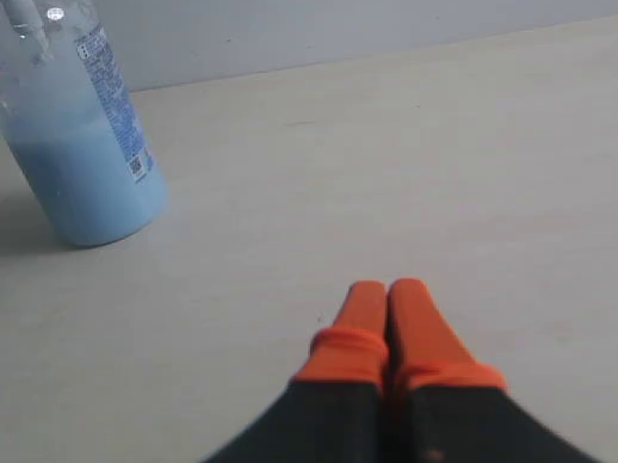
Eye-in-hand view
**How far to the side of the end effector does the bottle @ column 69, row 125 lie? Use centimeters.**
For the bottle @ column 69, row 125: 20.9 centimeters to the left.

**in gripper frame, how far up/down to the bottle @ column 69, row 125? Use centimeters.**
The TCP, moving up or down in the end effector's frame to center on the bottle @ column 69, row 125, needs to go 4.4 centimeters down.

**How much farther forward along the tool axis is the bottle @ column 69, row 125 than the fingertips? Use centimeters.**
About 28.8 centimeters along the axis.

